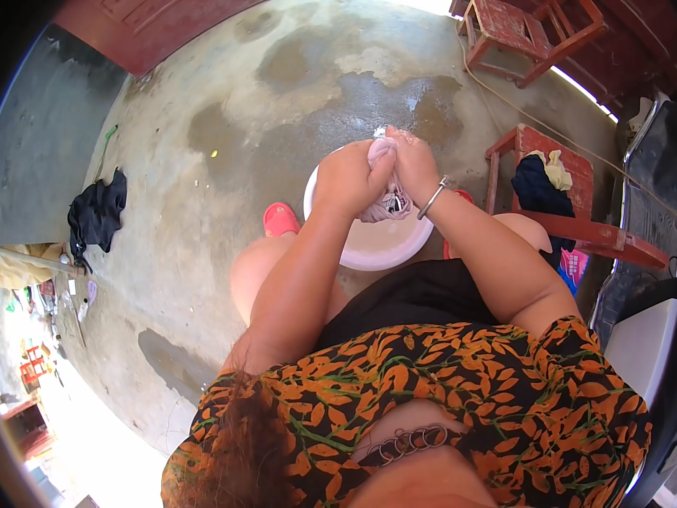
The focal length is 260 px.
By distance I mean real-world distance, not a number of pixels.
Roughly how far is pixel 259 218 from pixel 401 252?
1.509ft

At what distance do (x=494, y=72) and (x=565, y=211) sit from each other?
0.673 m

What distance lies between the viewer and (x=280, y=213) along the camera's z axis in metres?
0.778

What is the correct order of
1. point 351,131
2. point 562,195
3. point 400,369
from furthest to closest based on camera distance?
1. point 351,131
2. point 562,195
3. point 400,369

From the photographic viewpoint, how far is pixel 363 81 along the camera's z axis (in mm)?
785

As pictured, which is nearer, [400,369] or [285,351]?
[400,369]

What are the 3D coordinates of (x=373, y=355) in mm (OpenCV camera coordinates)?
(32, 97, 234)

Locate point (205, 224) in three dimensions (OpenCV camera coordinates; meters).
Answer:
(-0.477, -0.108, 0.841)

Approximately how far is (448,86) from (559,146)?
0.470 meters

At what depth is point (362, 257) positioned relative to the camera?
27.45 inches

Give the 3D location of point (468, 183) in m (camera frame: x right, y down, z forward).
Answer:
(0.426, -0.240, 0.765)

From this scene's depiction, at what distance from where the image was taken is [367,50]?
76.5 centimetres

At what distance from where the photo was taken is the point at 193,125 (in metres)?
0.844

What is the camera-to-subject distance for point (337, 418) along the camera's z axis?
0.177 m

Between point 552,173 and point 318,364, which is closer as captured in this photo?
point 318,364

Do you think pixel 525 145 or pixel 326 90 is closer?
pixel 525 145

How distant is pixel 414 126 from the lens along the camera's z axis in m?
0.767

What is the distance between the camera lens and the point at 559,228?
349 millimetres

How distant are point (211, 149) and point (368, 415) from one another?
0.980m

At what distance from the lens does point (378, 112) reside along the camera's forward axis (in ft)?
2.540

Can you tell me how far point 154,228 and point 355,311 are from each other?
0.934 meters

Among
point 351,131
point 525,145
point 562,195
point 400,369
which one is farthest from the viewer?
point 351,131

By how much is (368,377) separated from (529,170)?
498mm
